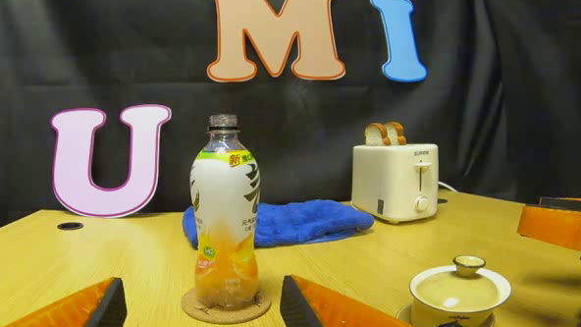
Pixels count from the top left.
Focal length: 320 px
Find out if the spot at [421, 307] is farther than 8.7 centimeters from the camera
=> Yep
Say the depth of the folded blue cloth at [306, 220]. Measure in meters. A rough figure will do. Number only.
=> 0.51
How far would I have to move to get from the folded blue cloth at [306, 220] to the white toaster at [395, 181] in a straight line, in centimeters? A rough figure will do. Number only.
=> 18
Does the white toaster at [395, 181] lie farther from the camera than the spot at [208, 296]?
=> Yep
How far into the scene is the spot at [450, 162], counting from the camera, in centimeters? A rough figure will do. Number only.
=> 83
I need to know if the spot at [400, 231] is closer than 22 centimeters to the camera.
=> Nope
